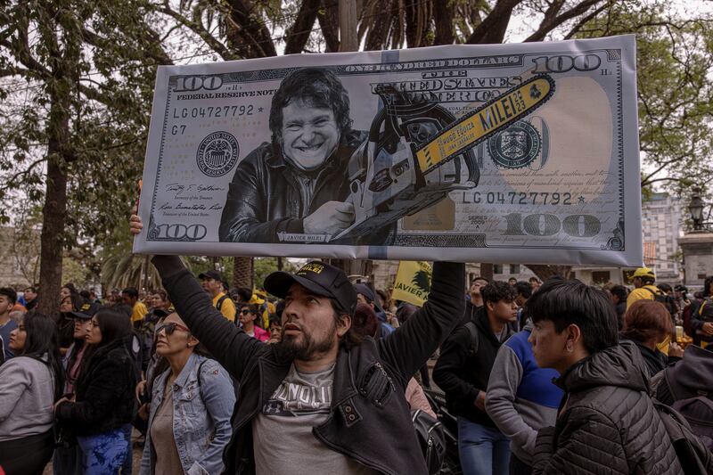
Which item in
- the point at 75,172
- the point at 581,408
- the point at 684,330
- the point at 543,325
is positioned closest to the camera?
the point at 581,408

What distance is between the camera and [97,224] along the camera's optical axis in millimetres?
10602

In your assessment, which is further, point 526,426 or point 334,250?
point 526,426

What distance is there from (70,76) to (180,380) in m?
6.99

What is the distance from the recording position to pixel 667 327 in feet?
13.1

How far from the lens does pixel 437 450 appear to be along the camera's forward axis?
3178 millimetres

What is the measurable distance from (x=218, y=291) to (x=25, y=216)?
659 cm

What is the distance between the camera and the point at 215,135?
2932 millimetres

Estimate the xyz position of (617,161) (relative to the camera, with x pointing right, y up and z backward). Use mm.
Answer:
(1021, 297, -2383)

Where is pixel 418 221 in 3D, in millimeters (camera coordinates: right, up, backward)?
(262, 68, -2574)

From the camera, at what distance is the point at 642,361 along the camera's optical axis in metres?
2.07

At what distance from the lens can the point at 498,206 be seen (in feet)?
8.19

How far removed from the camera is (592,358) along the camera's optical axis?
207 cm

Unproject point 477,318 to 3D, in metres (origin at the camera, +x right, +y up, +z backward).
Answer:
(0.94, -0.63, -4.75)

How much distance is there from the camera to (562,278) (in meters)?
2.91

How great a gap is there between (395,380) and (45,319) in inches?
133

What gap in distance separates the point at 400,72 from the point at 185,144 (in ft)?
3.64

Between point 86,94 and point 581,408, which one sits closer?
point 581,408

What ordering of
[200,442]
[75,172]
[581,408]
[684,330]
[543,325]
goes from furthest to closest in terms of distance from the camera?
[75,172]
[684,330]
[200,442]
[543,325]
[581,408]

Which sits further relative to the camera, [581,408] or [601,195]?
[601,195]

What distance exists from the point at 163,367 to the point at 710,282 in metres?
8.87

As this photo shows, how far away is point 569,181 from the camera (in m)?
2.43

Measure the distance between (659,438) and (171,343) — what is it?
265cm
